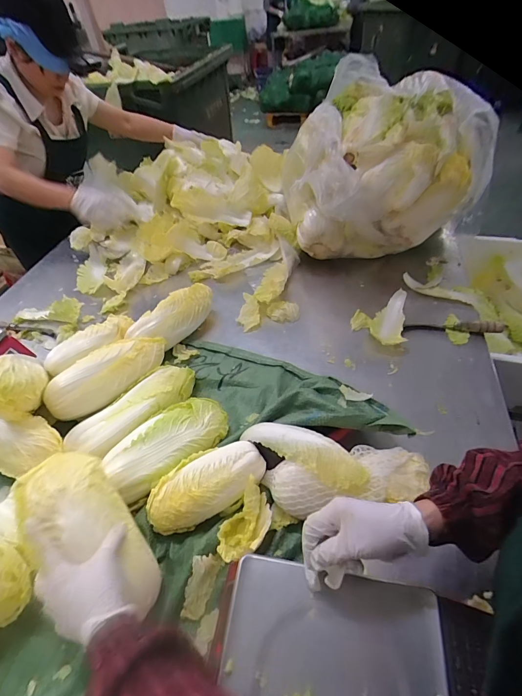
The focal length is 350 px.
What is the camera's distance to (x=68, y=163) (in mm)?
1424

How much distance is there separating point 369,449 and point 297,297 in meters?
0.554

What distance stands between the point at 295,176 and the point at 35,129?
0.866 metres

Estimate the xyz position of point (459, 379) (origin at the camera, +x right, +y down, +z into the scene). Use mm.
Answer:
(399, 63, 709)

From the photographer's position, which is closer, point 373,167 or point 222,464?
point 222,464

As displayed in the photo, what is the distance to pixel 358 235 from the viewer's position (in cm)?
90.3

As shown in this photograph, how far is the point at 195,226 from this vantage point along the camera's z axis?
1.142 metres

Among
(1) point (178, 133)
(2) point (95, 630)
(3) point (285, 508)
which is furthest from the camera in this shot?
(1) point (178, 133)

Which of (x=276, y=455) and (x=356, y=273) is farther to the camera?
(x=356, y=273)

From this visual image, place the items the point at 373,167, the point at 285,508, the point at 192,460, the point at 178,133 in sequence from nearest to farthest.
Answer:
the point at 285,508
the point at 192,460
the point at 373,167
the point at 178,133

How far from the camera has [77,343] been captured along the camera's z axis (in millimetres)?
743

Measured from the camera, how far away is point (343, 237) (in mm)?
911

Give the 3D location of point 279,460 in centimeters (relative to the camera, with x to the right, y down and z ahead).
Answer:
(2.9, 17.9, 56.2)

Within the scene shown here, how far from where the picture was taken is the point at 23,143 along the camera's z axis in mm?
1127

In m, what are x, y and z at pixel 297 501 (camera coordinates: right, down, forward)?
(0.053, 0.222, 0.508)

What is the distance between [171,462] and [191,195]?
83.6 centimetres

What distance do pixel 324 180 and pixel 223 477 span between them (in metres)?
0.696

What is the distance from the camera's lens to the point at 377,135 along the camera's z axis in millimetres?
815

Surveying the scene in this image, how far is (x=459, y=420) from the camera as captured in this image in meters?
0.644

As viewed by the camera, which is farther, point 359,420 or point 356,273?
point 356,273

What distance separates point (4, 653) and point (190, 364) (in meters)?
0.513

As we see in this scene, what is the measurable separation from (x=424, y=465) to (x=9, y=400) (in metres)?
0.651

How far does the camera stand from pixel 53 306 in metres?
0.910
